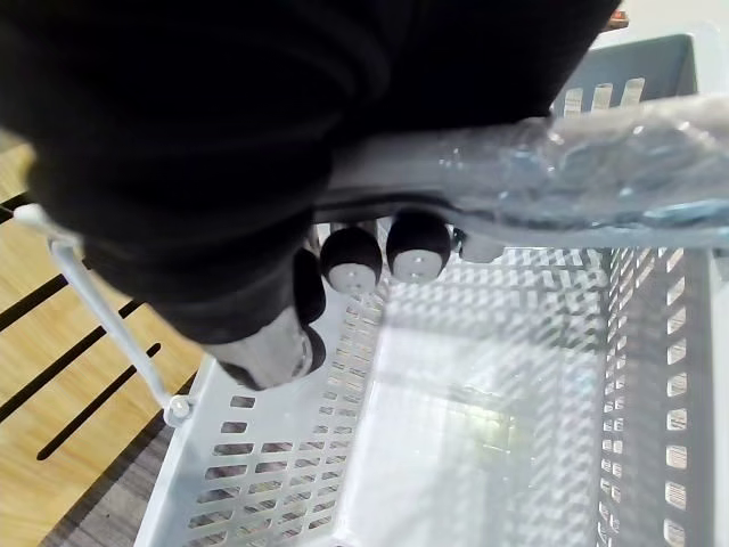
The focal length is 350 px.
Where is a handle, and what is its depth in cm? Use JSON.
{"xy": [570, 171], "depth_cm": 6.5}
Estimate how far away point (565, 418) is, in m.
0.284
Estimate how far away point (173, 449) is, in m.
0.195
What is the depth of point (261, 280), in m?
0.068
